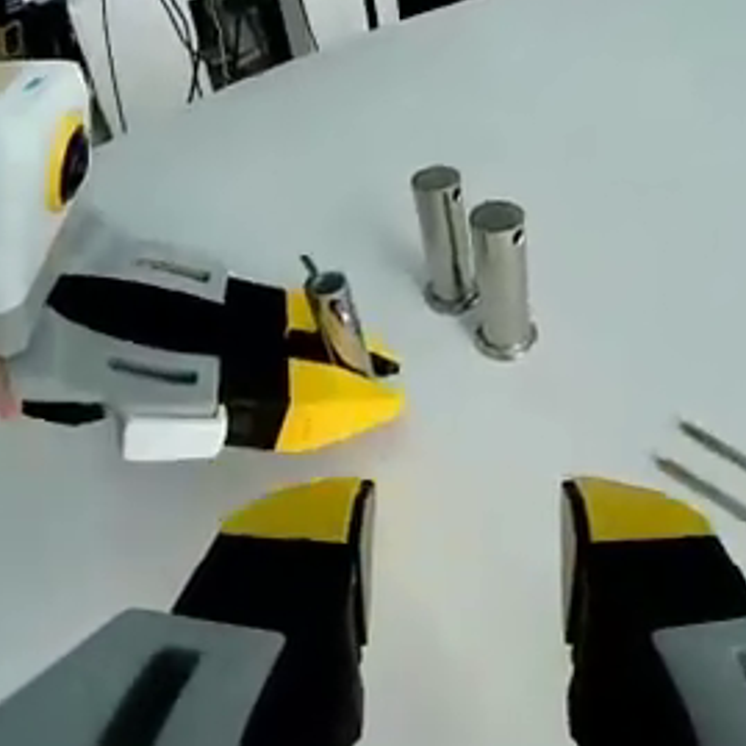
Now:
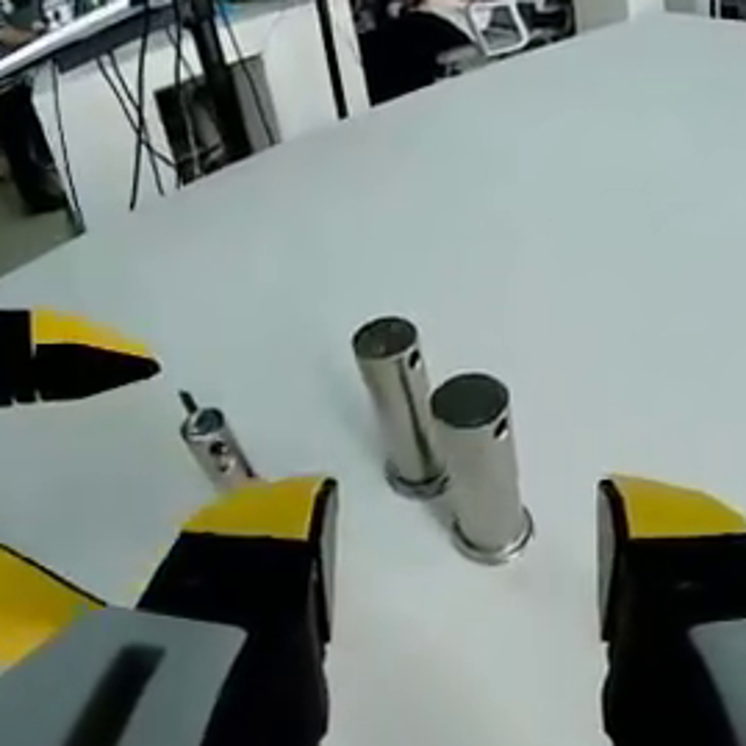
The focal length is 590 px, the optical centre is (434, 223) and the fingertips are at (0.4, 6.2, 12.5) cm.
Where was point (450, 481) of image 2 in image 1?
[476, 298]
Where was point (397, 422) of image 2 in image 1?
[440, 250]
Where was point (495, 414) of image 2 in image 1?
[513, 225]
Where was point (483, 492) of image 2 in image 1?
[503, 294]
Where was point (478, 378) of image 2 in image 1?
[503, 204]
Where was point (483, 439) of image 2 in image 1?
[504, 247]
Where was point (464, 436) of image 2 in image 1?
[491, 245]
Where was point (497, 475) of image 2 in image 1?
[513, 280]
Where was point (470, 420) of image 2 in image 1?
[496, 226]
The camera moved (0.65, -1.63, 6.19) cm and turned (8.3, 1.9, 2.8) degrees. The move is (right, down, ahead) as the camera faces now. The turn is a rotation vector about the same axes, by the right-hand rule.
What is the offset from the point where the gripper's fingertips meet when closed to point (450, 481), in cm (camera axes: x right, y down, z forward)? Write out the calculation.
In image 1: (476, 298)
Lens distortion: too large to triangulate
Estimated depth ≈ 14.9 cm
Right of the camera ≈ 0.4 cm
Down from the camera ≈ 7.0 cm
Offset = (right, down, depth) - fingertips = (0.4, 7.0, 14.9) - (0.4, 6.2, 12.5) = (0.0, 0.8, 2.4) cm
Would the fingertips close on that exact spot? no
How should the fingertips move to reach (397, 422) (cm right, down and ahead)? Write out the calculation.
In image 1: (440, 250)
Lens distortion: too large to triangulate
Estimated depth ≈ 17.2 cm
Right of the camera ≈ -1.1 cm
Down from the camera ≈ 6.1 cm
Offset = (right, down, depth) - fingertips = (-1.1, 6.1, 17.2) - (0.4, 6.2, 12.5) = (-1.5, -0.1, 4.7) cm
Would the fingertips close on that exact spot? no
